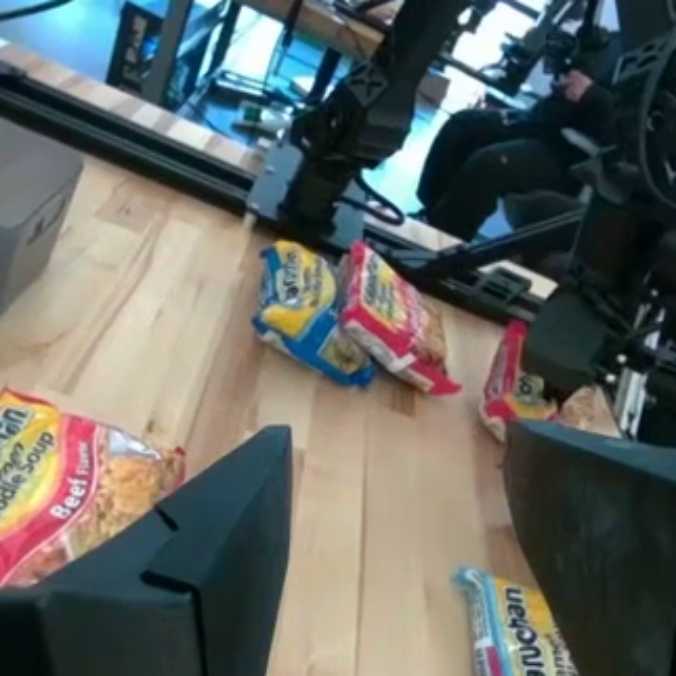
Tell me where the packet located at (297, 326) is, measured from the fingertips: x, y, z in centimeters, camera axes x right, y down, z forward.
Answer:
-3.9, -2.7, 40.9
